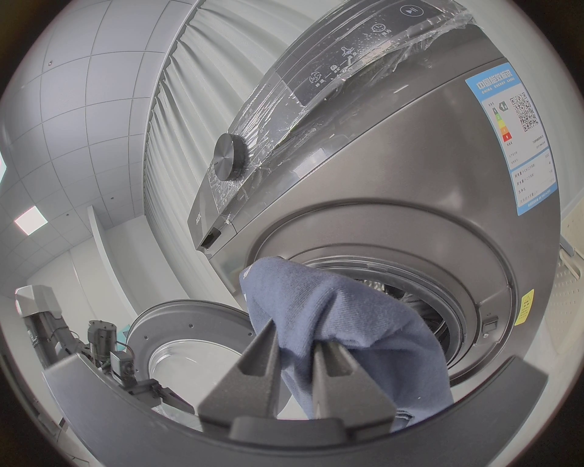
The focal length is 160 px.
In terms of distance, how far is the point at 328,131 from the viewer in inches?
4.50

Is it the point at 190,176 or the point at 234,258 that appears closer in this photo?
the point at 234,258

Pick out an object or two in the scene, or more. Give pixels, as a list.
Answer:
- blue sweatshirt (340, 316)

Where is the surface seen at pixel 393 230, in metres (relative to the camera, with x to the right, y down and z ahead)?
(0.092, -0.003, 0.129)

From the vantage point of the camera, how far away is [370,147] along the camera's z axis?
10.4cm

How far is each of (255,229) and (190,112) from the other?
55.10 inches

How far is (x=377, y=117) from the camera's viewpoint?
91 mm

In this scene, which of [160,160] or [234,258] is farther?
[160,160]

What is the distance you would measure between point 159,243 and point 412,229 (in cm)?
448.6

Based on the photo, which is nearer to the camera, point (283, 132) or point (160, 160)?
point (283, 132)

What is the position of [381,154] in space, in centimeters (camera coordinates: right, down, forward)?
(6.8, -5.9, 10.3)

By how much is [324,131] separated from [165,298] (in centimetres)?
423.4

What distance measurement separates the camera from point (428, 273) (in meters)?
0.124

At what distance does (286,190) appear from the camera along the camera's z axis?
0.526ft

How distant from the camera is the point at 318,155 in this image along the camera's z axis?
0.128m

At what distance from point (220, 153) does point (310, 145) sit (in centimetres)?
11.7

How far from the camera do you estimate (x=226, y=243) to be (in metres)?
0.279

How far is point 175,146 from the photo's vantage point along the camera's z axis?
1.188 metres
